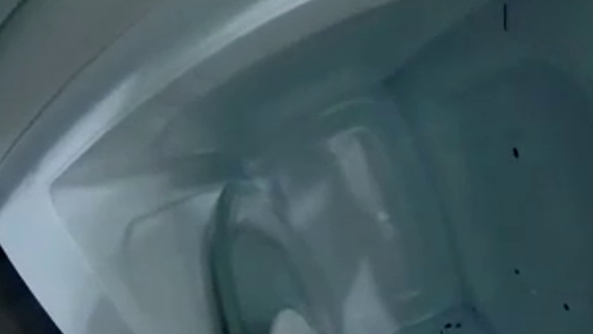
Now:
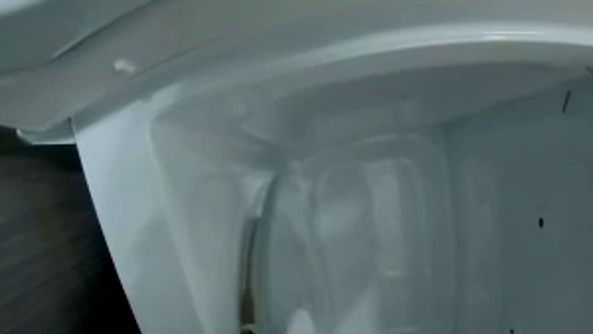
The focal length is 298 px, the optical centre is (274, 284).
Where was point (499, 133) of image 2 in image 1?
[445, 72]
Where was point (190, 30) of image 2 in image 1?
[31, 93]
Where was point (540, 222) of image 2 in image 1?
[515, 152]
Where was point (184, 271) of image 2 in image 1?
[135, 329]
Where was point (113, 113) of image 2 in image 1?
[14, 191]
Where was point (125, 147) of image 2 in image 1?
[37, 223]
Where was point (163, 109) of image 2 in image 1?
[56, 173]
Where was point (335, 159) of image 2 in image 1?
[288, 146]
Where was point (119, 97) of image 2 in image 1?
[10, 178]
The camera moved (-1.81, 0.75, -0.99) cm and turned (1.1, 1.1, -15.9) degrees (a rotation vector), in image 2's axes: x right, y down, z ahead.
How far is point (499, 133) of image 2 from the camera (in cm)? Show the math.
Match in image 1: (445, 72)
Lens distortion: too large to triangulate
Depth ≈ 18.1 cm
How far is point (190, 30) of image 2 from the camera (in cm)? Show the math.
Match in image 1: (31, 93)
Lens distortion: too large to triangulate
Depth ≈ 5.3 cm
